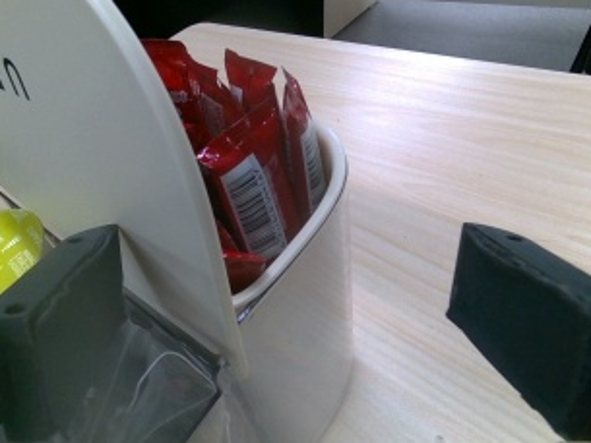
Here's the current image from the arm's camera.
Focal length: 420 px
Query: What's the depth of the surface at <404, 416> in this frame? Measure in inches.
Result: The distance from the camera to the surface at <404, 416> is 8.0 in.
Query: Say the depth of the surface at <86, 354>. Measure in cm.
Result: Seen from the camera, the surface at <86, 354> lies at a depth of 7.1 cm.
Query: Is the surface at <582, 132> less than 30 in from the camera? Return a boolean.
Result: true
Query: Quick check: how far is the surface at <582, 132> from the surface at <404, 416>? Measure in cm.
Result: The surface at <404, 416> lies at a distance from the surface at <582, 132> of about 24.3 cm.
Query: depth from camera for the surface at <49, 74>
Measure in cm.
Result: The surface at <49, 74> has a depth from the camera of 7.4 cm.
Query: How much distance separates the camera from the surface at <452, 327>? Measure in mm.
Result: From where the picture was taken, the surface at <452, 327> is about 230 mm away.
